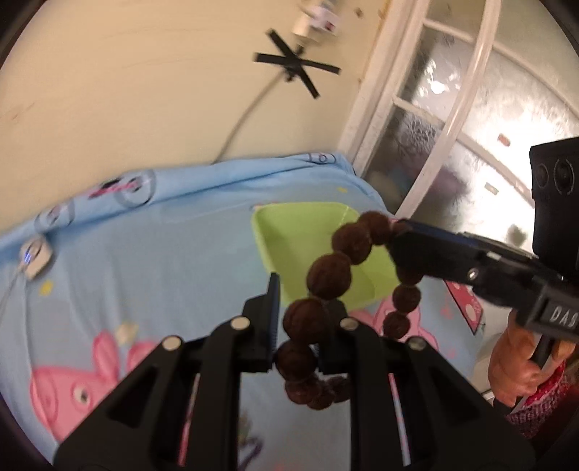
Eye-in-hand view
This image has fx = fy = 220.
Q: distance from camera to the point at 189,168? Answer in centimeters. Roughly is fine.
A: Maybe 35 centimeters.
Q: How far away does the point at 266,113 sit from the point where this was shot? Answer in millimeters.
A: That's 396 millimeters.
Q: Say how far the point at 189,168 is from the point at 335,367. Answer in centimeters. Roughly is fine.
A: About 37 centimeters, straight-line.
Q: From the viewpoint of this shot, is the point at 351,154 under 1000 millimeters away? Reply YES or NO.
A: YES.
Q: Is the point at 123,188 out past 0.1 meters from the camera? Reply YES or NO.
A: YES.
